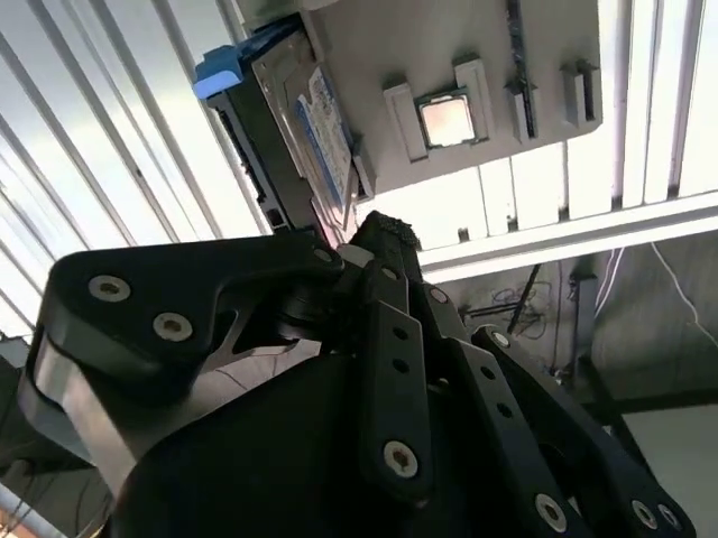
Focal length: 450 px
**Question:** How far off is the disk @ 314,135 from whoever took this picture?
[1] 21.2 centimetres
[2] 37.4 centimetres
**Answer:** [1]

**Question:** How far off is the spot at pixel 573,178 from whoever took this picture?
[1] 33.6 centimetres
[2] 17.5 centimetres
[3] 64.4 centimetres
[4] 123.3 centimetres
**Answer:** [1]

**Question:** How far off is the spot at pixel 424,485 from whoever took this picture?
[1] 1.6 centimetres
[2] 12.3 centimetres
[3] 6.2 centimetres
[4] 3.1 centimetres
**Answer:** [3]

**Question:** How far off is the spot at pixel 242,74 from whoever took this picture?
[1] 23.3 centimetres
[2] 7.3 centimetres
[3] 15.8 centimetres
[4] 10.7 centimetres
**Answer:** [3]

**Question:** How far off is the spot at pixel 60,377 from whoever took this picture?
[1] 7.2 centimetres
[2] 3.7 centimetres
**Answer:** [1]

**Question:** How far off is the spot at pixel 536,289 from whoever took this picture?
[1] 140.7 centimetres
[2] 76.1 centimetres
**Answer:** [1]

